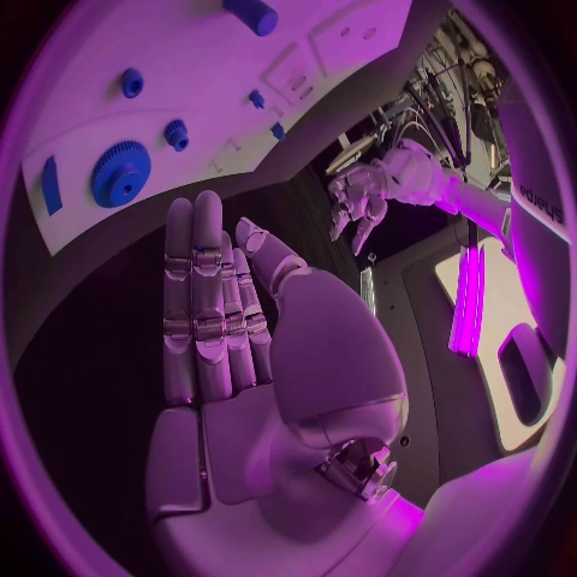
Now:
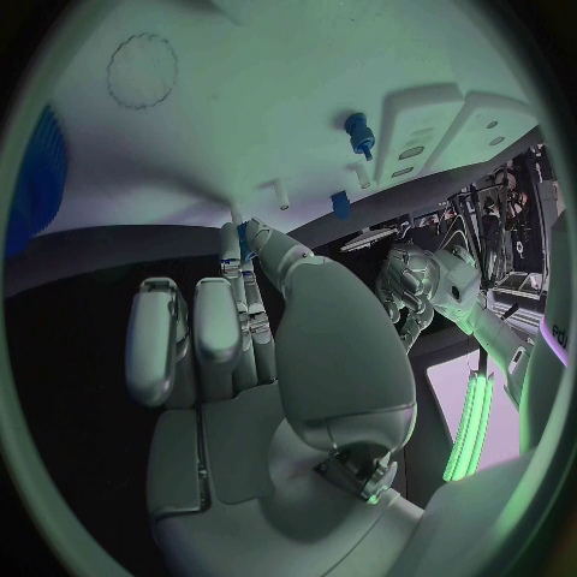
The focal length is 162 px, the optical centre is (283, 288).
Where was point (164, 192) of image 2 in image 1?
[180, 168]
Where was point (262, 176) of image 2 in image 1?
[223, 140]
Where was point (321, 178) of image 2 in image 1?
[256, 125]
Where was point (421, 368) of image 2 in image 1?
[429, 267]
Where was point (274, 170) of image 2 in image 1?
[227, 135]
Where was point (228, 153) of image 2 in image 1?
[205, 139]
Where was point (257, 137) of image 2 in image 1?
[214, 127]
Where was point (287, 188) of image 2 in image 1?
[239, 139]
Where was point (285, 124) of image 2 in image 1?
[223, 117]
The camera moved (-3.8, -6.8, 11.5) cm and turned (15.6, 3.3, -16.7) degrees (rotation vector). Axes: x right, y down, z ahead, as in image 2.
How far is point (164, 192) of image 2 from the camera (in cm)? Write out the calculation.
In image 1: (180, 168)
Lens distortion: too large to triangulate
Depth ≈ 7.8 cm
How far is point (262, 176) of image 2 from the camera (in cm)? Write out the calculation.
In image 1: (223, 140)
Lens distortion: too large to triangulate
Depth ≈ 10.6 cm
